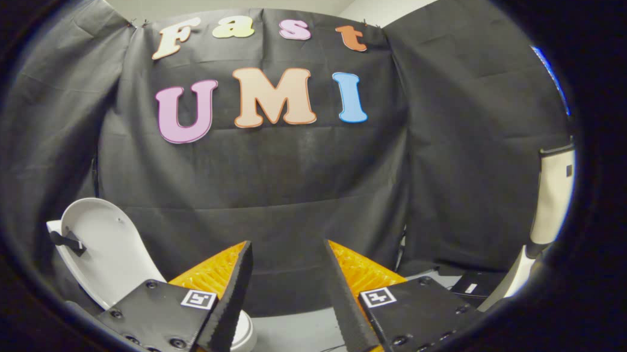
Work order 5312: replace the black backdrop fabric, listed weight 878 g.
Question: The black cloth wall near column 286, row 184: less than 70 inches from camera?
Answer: Yes

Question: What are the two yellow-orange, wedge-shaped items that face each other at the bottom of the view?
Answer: They are the fingers of the gripper.

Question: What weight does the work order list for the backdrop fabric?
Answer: The work order lists a weight of 878 g for the backdrop fabric.

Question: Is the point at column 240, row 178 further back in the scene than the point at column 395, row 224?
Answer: No

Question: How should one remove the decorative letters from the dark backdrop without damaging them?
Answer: Each letter should be supported by its edges and eased away slowly so that neither it nor the backdrop is bent or torn.

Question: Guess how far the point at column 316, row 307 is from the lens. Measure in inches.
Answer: 30.0 inches

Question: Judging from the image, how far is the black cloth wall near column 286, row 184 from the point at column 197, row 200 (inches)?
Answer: 14.2 inches

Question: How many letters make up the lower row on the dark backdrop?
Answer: Three letters.

